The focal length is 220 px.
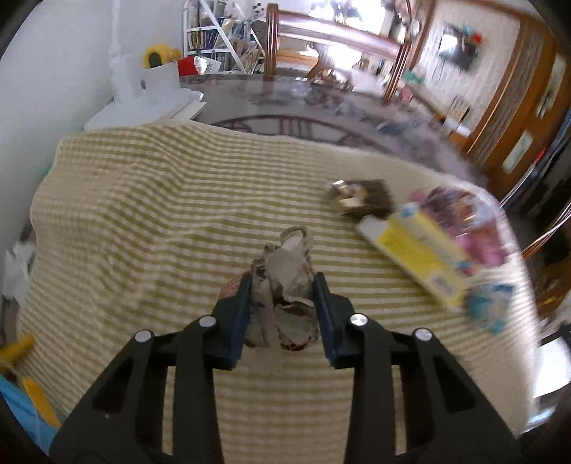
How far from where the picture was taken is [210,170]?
0.767ft

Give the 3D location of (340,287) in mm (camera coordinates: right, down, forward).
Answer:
(47, 54, 178)

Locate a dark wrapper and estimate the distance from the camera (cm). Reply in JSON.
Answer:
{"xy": [360, 200], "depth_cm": 20.6}

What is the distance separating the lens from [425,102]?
7.004 feet

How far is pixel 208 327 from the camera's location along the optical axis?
72 millimetres

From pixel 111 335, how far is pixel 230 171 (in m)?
0.202

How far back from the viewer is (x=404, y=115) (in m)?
0.458

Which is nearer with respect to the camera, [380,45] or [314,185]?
[314,185]

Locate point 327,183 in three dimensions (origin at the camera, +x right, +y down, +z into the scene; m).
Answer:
(0.049, -0.047, 0.248)

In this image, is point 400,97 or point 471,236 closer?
point 471,236

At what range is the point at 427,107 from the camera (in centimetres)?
211.8

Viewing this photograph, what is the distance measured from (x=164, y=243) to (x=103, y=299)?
0.076 meters

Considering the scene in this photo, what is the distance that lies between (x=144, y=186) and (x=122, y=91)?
9.76 inches

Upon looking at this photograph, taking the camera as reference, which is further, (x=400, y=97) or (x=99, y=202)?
(x=400, y=97)

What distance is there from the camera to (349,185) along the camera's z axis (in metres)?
0.225

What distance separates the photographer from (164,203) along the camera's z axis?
18.8 centimetres

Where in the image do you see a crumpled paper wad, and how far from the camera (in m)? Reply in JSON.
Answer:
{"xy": [286, 286], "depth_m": 0.113}

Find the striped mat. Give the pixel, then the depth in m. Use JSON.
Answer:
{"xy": [143, 214], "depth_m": 0.167}

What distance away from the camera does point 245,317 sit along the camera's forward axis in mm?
89

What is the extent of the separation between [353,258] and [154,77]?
0.367 metres
